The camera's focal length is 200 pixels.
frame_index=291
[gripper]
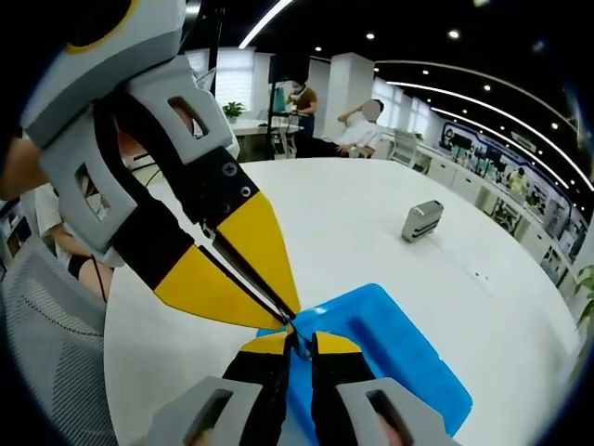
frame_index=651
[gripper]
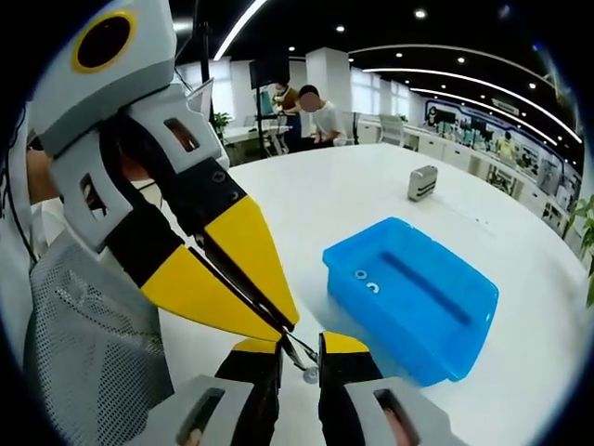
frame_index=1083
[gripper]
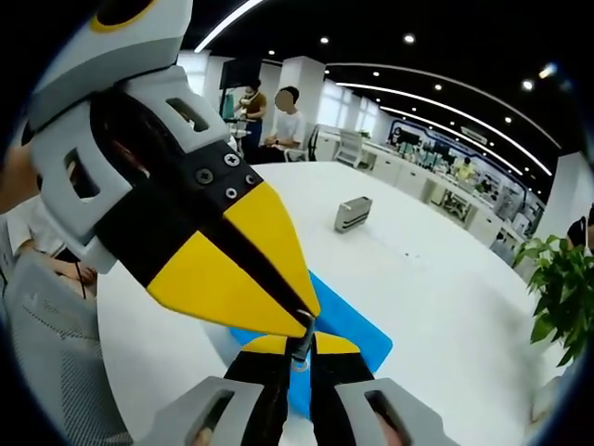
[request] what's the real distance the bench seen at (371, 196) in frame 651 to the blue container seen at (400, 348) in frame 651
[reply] 33.0 centimeters
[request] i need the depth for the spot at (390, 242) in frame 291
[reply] 32.5 centimeters
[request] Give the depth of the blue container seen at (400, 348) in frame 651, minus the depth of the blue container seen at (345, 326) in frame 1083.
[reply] -8.0 centimeters
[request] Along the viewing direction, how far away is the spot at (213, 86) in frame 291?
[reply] 49.2 centimeters
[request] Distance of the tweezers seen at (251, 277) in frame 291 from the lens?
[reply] 7.2 centimeters
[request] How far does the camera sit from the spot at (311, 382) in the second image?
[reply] 13.1 centimeters
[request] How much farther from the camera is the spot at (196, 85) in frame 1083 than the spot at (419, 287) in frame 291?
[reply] 241.6 centimeters
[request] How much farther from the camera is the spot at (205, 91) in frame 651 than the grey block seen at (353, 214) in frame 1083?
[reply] 9.1 centimeters
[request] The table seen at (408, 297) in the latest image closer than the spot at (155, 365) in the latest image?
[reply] no
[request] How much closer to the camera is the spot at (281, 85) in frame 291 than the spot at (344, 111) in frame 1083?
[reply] 304.4 centimeters
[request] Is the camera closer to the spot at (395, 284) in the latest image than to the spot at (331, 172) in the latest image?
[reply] yes
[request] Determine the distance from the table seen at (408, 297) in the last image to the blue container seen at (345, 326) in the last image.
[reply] 17.0 centimeters
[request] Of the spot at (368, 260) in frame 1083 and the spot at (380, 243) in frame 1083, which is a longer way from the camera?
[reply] the spot at (380, 243) in frame 1083
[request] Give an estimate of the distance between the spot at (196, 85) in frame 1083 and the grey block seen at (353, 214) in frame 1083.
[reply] 432.1 centimeters
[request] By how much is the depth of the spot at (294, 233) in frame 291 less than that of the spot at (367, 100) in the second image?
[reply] 356.6 centimeters
